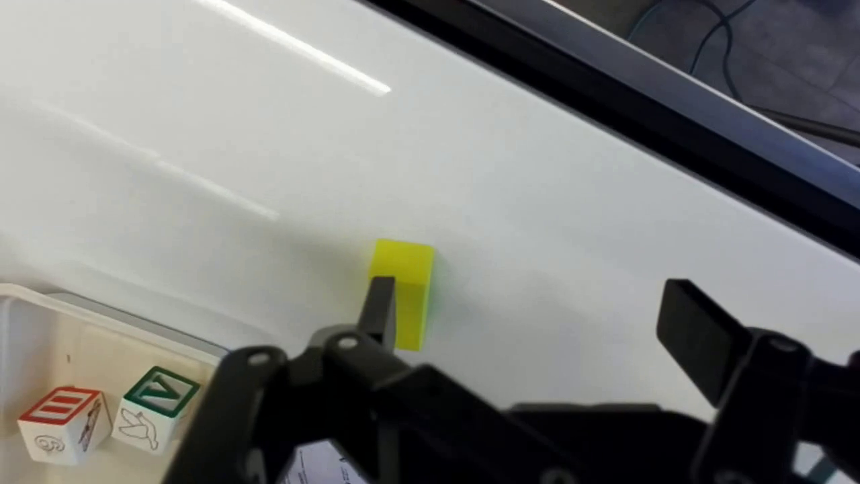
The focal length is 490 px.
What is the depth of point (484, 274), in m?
0.256
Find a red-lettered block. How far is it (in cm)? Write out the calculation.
Position in the image: (64, 425)
Edges: (44, 397), (89, 453)
Size in pixels = sqrt((89 - 44)^2 + (453 - 397)^2) = 72 px
True size: about 4.2 cm
Distance from the camera = focal length * true size / size in pixels = 490 * 4.2 / 72 = 28.6 cm
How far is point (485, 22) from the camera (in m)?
0.251
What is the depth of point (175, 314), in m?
0.280
